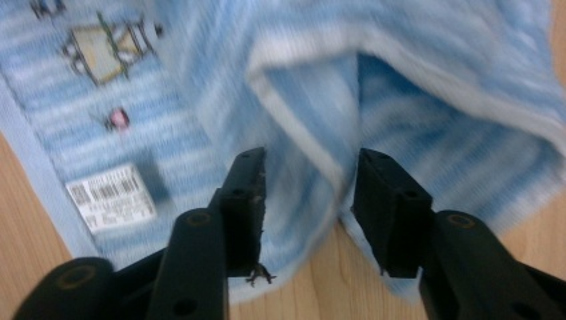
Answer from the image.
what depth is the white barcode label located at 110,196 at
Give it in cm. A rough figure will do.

About 14 cm from the camera.

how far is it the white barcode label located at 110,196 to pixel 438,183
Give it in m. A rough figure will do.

About 0.15 m apart.

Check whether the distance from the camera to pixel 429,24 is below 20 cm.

yes

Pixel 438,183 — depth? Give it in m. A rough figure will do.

Roughly 0.12 m from the viewpoint.

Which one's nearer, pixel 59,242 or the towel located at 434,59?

The towel located at 434,59, I think.

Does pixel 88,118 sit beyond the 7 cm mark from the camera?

yes

